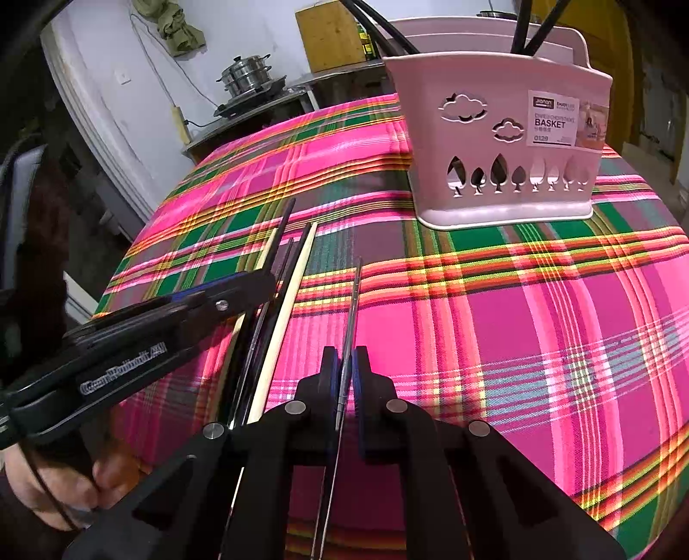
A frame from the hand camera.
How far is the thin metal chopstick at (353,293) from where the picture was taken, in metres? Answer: 0.152
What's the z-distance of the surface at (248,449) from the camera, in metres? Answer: 0.062
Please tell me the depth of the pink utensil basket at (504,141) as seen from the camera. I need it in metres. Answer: 0.109
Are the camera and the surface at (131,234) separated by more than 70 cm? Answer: Yes.
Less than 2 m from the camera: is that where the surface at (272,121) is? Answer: Yes.
